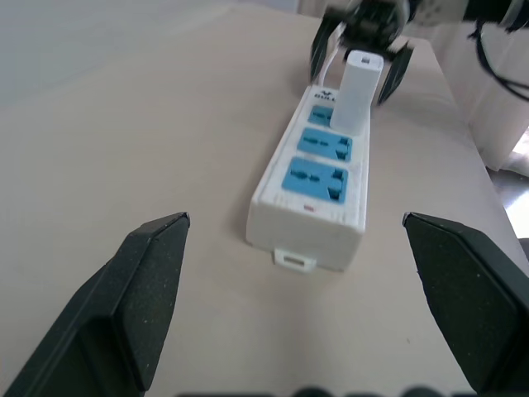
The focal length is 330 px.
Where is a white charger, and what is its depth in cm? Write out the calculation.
Position in the image: (359, 90)
Edge pixels: (346, 132), (367, 52)
Apparent size = sqrt((367 - 346)^2 + (132 - 52)^2) = 83 px
Physical size: about 5.3 cm
Distance = focal length * physical size / apparent size = 330 * 5.3 / 83 = 21.1 cm
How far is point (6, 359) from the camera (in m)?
0.114
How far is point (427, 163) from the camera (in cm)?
26.4
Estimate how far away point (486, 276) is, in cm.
6.5
